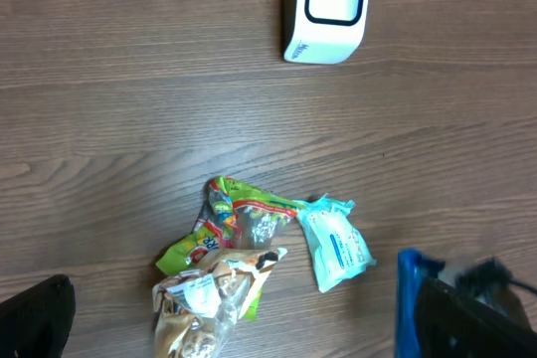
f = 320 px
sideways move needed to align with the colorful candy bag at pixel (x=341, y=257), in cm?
12.4 cm to the right
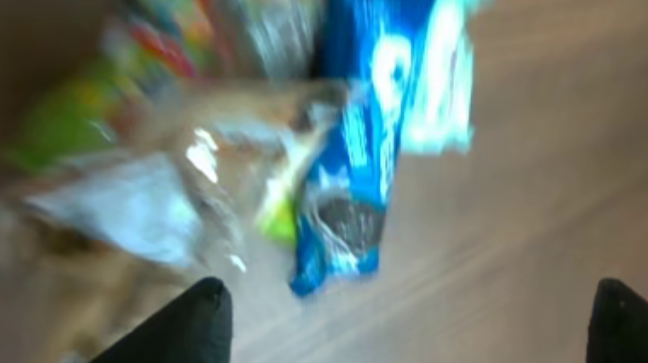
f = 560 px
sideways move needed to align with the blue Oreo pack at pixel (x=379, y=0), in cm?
1.0 cm to the left
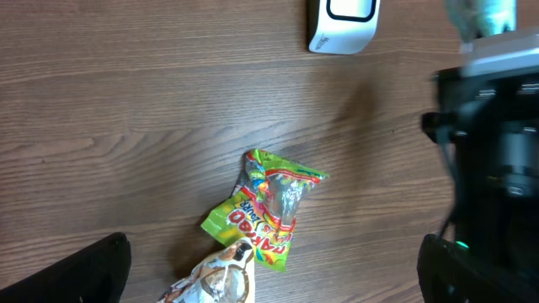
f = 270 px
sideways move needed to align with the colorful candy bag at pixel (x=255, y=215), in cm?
2.1 cm to the left
